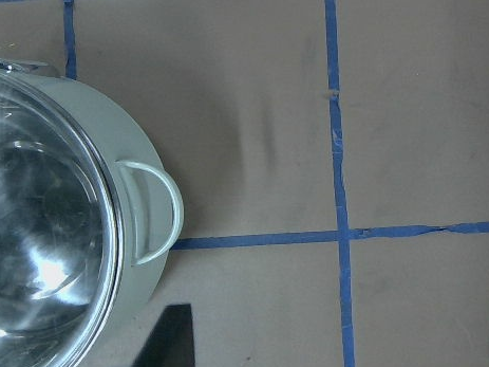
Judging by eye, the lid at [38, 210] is 412mm from the camera.
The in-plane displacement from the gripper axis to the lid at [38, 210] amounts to 234mm left and 34mm down.
